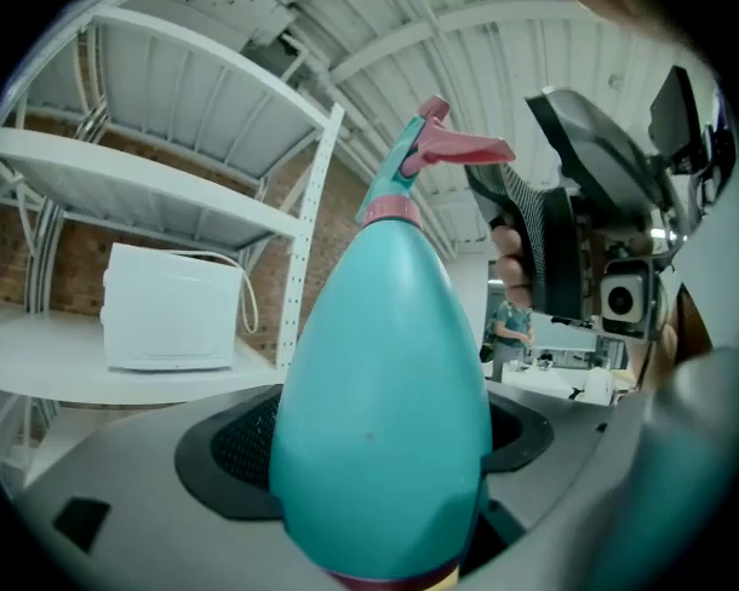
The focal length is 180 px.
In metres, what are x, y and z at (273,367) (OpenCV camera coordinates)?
(-0.275, 0.207, 0.472)

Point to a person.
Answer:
[505,322]

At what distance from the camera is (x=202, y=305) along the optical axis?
32.1cm

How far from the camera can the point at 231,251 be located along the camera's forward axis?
799 mm

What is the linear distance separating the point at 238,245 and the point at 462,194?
2.541m

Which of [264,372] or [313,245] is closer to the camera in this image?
[264,372]

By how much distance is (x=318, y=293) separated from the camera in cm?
141.9

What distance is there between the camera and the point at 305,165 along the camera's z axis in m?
1.207

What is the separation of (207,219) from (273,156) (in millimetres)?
496

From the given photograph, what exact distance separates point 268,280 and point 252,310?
213 mm

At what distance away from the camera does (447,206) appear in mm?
2249

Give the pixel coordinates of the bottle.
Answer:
(381, 407)

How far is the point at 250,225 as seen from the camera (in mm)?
505

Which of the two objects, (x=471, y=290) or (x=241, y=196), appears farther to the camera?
(x=471, y=290)

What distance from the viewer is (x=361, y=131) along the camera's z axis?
1.121 meters

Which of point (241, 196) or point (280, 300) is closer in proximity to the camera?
point (241, 196)

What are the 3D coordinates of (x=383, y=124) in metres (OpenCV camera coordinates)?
(0.133, -1.619, 1.355)

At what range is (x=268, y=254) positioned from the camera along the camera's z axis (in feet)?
3.497

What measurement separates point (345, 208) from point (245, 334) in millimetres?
1332
